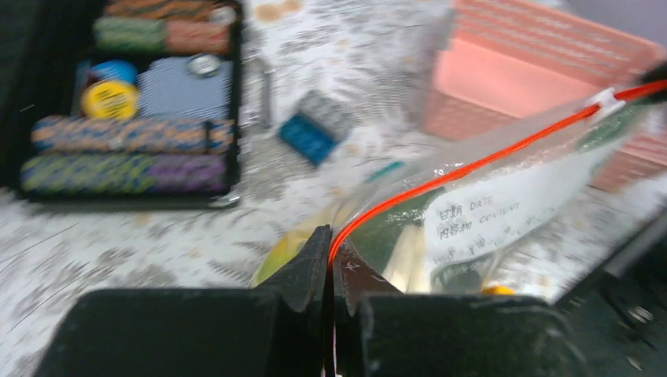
I need to know: is the surface at 468,39 over 30 cm from the camera?
yes
what is distance of the surface at 109,89 to the camera
Answer in centimetres. No need to be exact.
The depth is 37 cm.
does the surface at 34,283 sit closer to the lens than the surface at 86,80 does
yes
depth from camera for the surface at 536,344
Answer in centimetres. No need to be exact.
3 cm from the camera.
